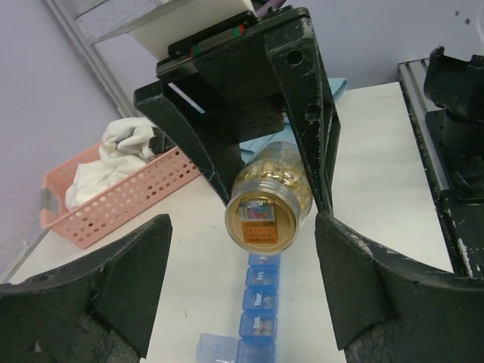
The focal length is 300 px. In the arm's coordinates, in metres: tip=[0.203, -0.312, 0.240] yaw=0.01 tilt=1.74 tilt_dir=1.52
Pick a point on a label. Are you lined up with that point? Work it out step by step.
Label: pixel (258, 217)
Spot straight below the gripper: (247, 229)
Offset right in the image ~ 0.007 m
Offset up in the image ~ 0.005 m
Image right, in the arm's axes = (cos(yaw), sin(yaw)) = (cos(0.01), sin(0.01)) = (1.000, 0.010)
Image up, in the arm's axes = (-sin(yaw), cos(yaw)) = (-0.010, 1.000)
Move = offset right * image right + offset up * image up = 0.007 * (1.000, 0.010) + 0.005 * (-0.010, 1.000) = (0.007, 0.005) m
Goal = tip + move = (0.203, -0.312) + (0.007, 0.005) = (0.210, -0.307) m
Length of the move = sqrt(0.007**2 + 0.005**2) = 0.009 m
Lined up (within 0.02 m)? 0.009 < 0.02, so yes
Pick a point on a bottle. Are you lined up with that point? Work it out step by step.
Bottle: pixel (269, 204)
Spot straight below the gripper: (247, 229)
Offset right in the image ~ 0.015 m
Offset up in the image ~ 0.006 m
Image right, in the arm's axes = (cos(yaw), sin(yaw)) = (cos(0.01), sin(0.01)) = (1.000, 0.010)
Image up, in the arm's axes = (-sin(yaw), cos(yaw)) = (-0.010, 1.000)
Move = offset right * image right + offset up * image up = 0.015 * (1.000, 0.010) + 0.006 * (-0.010, 1.000) = (0.015, 0.006) m
Goal = tip + move = (0.203, -0.312) + (0.015, 0.006) = (0.218, -0.306) m
Length of the move = sqrt(0.015**2 + 0.006**2) = 0.016 m
Lined up (within 0.02 m)? 0.016 < 0.02, so yes
